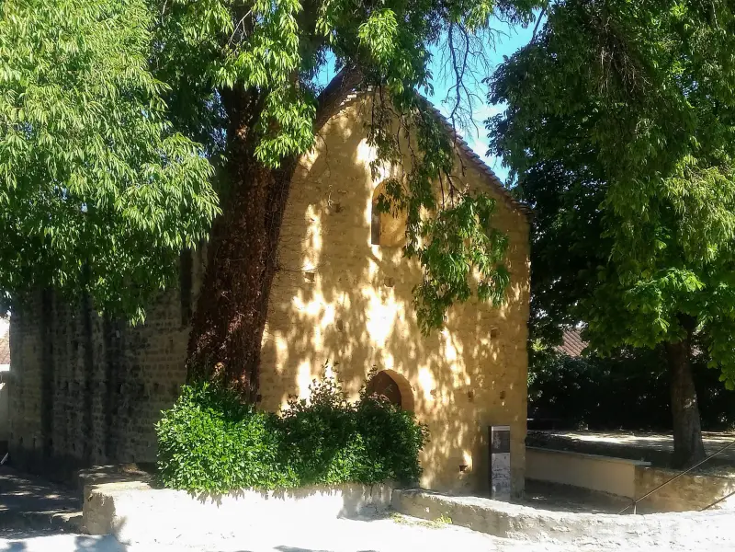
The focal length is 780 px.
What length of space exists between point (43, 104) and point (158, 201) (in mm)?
1391

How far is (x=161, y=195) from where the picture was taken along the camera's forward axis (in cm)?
781

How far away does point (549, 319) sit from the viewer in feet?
52.6

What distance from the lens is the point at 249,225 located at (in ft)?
33.6

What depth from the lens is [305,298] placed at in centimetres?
1207

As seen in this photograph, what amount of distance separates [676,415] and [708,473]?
1.39 metres

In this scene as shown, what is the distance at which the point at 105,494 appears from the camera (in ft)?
29.2

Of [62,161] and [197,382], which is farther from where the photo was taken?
[197,382]

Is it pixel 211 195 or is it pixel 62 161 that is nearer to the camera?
pixel 62 161

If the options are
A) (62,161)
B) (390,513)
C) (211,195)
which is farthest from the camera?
(390,513)

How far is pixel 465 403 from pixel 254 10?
25.9 feet

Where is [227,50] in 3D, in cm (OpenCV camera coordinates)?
(-157, -253, 880)

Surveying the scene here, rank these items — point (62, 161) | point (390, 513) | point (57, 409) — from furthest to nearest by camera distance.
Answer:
point (57, 409) → point (390, 513) → point (62, 161)

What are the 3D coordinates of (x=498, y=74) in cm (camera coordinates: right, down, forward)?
(189, -292, 1133)

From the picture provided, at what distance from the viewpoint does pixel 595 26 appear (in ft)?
35.4

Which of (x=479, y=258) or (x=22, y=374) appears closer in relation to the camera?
(x=479, y=258)

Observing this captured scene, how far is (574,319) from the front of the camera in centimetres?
1441

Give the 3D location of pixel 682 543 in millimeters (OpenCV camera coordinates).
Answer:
(3279, 2781, 8156)

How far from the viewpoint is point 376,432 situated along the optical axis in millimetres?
10914

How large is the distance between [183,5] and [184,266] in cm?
471

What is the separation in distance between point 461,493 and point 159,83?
8671mm

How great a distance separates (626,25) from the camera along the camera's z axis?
11.1 m

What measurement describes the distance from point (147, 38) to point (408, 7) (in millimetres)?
3288
